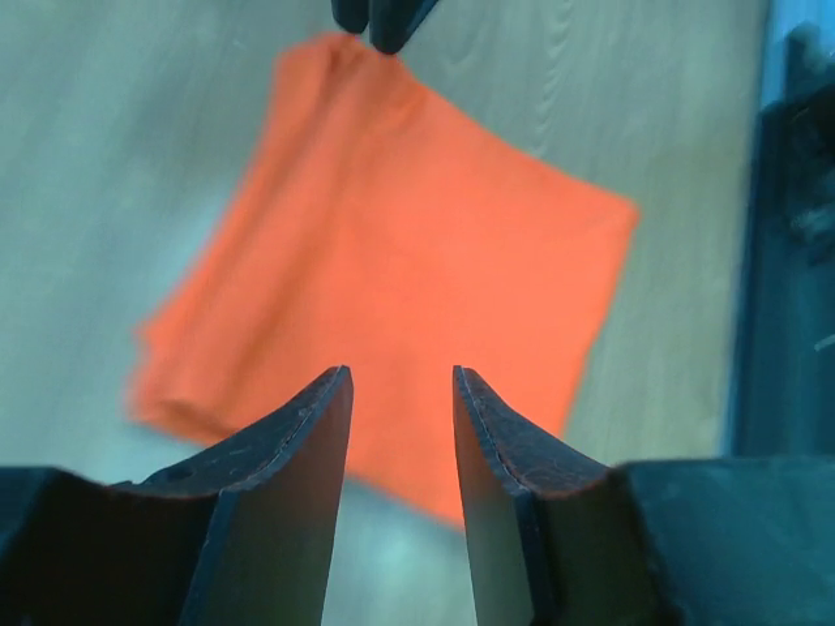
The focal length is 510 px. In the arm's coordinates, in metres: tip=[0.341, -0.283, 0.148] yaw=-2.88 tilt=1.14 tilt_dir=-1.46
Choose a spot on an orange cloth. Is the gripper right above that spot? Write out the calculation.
Orange cloth: at (393, 244)
Going straight down, the gripper lands at: (340, 402)
Error right in the image ≈ 0.028 m
Error up in the image ≈ 0.090 m
Image right, in the arm's axes = (cos(yaw), sin(yaw)) = (cos(-2.88), sin(-2.88)) = (-0.966, -0.259)
Image up, in the arm's axes = (-sin(yaw), cos(yaw)) = (0.259, -0.966)
Move = error right · image right + error up · image up = 0.028 · (-0.966, -0.259) + 0.090 · (0.259, -0.966) = (-0.004, -0.094) m
Goal = tip + move = (0.341, -0.283) + (-0.004, -0.094) = (0.337, -0.377) m
Distance to move = √((-0.004)² + (-0.094)²) = 0.094 m
Lined up (within 0.02 m)? 0.094 ≥ 0.02, so no
